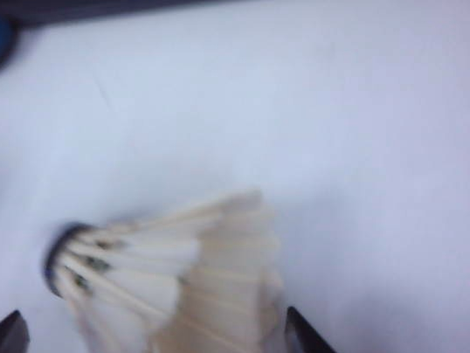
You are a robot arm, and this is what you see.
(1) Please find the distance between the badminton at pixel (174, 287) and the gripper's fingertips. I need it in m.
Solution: 0.043 metres
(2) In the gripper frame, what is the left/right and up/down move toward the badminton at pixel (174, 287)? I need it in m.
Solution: right by 0.001 metres / down by 0.029 metres
